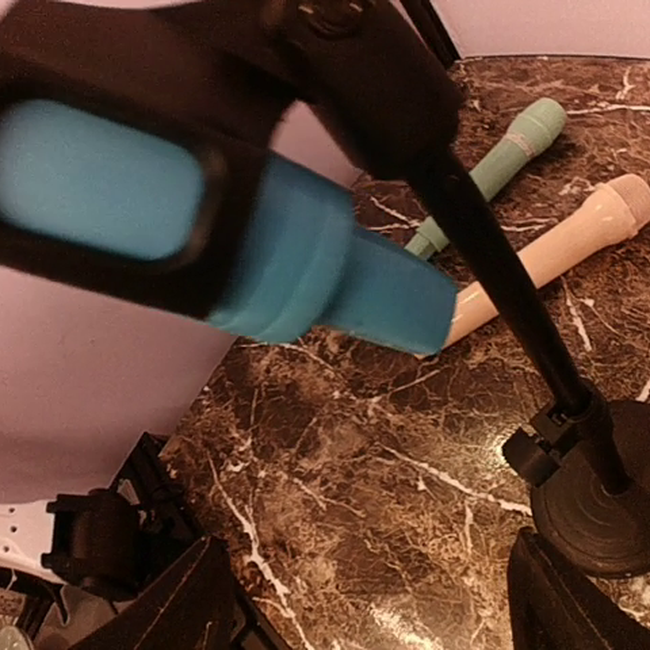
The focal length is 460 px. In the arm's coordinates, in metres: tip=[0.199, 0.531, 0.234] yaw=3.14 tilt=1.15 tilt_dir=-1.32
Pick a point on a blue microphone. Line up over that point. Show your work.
Blue microphone: at (76, 176)
Where the gripper would land: (545, 589)
Error right in the picture ~ 0.008 m (measured in the arm's xy plane; from this camera angle, the point appears left of the landing spot)
Error up in the picture ~ 0.028 m
Picture right, in the arm's axes = (cos(yaw), sin(yaw)) = (cos(3.14), sin(3.14)) = (-1.000, 0.002)
Picture up, in the arm's axes = (-sin(yaw), cos(yaw)) = (-0.002, -1.000)
Move = error right * picture right + error up * picture up = 0.008 * (-1.000, 0.002) + 0.028 * (-0.002, -1.000) = (-0.008, -0.028) m
Goal = tip + move = (0.199, 0.531) + (-0.008, -0.028) = (0.191, 0.503) m
Distance to move = sqrt((-0.008)**2 + (-0.028)**2) = 0.029 m
Lined up before the move (within 0.02 m)? 0.029 >= 0.02, so no
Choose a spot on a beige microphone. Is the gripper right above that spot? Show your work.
Beige microphone: at (612, 215)
Where the gripper would land: (545, 589)
Error right in the picture ~ 0.112 m
Error up in the picture ~ 0.237 m
Picture right, in the arm's axes = (cos(yaw), sin(yaw)) = (cos(3.14), sin(3.14)) = (-1.000, 0.002)
Picture up, in the arm's axes = (-sin(yaw), cos(yaw)) = (-0.002, -1.000)
Move = error right * picture right + error up * picture up = 0.112 * (-1.000, 0.002) + 0.237 * (-0.002, -1.000) = (-0.112, -0.237) m
Goal = tip + move = (0.199, 0.531) + (-0.112, -0.237) = (0.087, 0.294) m
Distance to move = sqrt((-0.112)**2 + (-0.237)**2) = 0.262 m
Lined up (within 0.02 m)? 0.262 >= 0.02, so no
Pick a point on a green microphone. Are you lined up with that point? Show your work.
Green microphone: at (536, 127)
Where the gripper would land: (545, 589)
Error right in the picture ~ 0.090 m
Error up in the picture ~ 0.381 m
Picture right, in the arm's axes = (cos(yaw), sin(yaw)) = (cos(3.14), sin(3.14)) = (-1.000, 0.002)
Picture up, in the arm's axes = (-sin(yaw), cos(yaw)) = (-0.002, -1.000)
Move = error right * picture right + error up * picture up = 0.090 * (-1.000, 0.002) + 0.381 * (-0.002, -1.000) = (-0.091, -0.381) m
Goal = tip + move = (0.199, 0.531) + (-0.091, -0.381) = (0.108, 0.150) m
Distance to move = sqrt((-0.091)**2 + (-0.381)**2) = 0.392 m
Lined up (within 0.02 m)? 0.392 >= 0.02, so no
